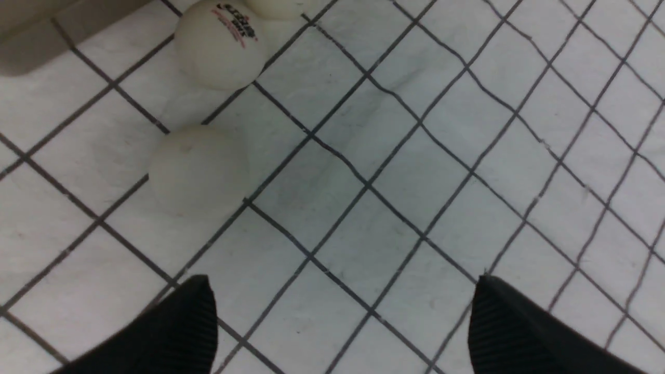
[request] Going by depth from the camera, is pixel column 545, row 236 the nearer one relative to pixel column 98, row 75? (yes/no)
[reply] no
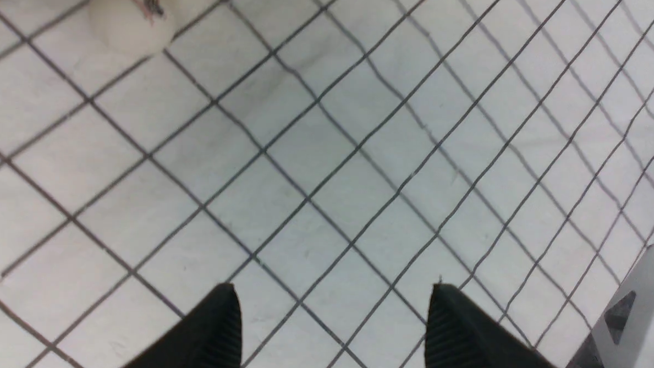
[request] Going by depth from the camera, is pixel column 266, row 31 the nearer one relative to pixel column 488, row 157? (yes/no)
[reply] yes
